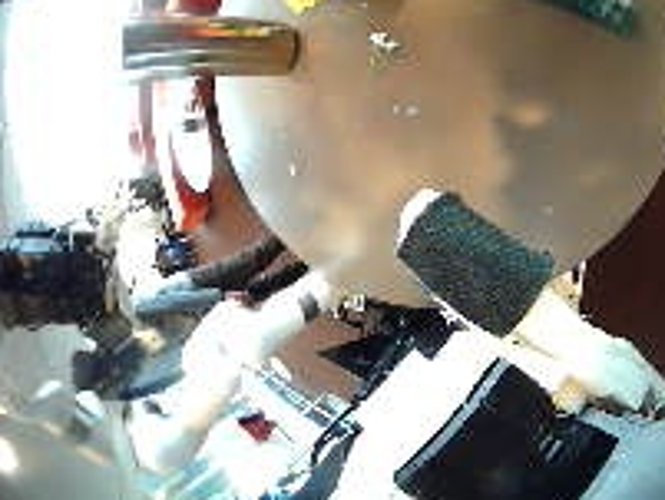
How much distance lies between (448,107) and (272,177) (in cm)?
40.0

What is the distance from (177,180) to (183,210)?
13.35 inches

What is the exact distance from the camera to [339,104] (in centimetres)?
34.5

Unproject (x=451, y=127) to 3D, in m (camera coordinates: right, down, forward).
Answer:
(0.140, -0.144, 0.253)

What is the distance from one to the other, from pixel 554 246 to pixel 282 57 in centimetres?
47.7

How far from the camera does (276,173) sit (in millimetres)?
527

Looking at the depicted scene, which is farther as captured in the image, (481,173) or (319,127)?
(319,127)

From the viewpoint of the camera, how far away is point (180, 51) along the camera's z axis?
0.752 feet

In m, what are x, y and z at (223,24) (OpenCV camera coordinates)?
(-0.162, -0.302, 0.246)

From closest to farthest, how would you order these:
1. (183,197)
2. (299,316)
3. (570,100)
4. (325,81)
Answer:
(570,100)
(325,81)
(299,316)
(183,197)

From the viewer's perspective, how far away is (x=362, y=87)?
306 mm

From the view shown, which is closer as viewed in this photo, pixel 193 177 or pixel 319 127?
pixel 319 127

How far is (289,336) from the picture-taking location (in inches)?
19.90

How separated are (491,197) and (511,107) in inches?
4.20

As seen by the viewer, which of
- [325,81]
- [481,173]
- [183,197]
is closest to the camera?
[481,173]

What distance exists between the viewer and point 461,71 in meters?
0.213

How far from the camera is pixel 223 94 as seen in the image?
1.821 feet

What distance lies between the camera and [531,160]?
20.7 cm

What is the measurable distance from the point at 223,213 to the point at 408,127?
2.952 m

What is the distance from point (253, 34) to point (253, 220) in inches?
86.27

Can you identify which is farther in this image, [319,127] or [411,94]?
[319,127]

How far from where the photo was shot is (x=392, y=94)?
0.283 metres

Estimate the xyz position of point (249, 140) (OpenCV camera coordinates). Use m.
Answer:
(-0.201, -0.254, 0.547)
